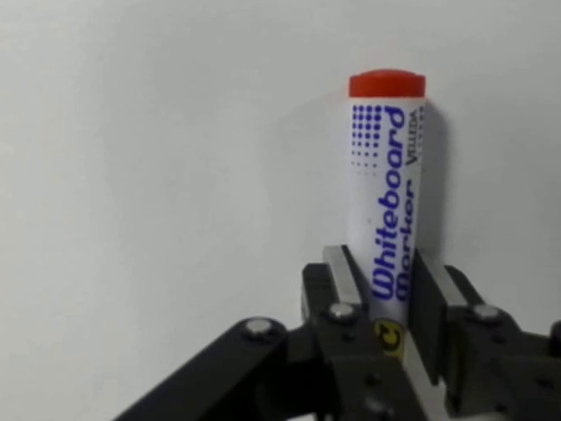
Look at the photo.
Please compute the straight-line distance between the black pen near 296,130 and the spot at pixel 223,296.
I don't see any black pen in this image.
